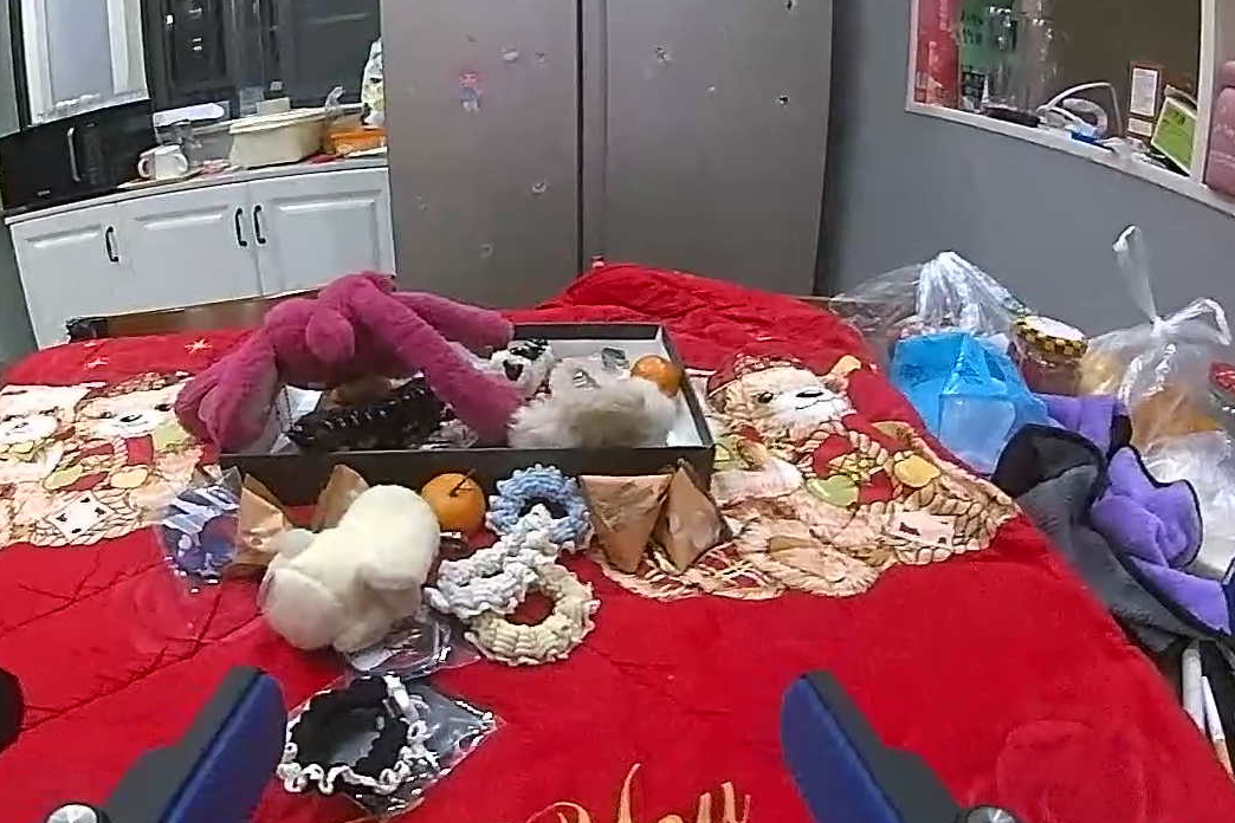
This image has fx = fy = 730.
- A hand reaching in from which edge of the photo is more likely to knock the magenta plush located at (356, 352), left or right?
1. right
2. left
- 2
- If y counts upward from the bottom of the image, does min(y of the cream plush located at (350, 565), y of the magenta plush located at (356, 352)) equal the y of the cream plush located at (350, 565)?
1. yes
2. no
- 1
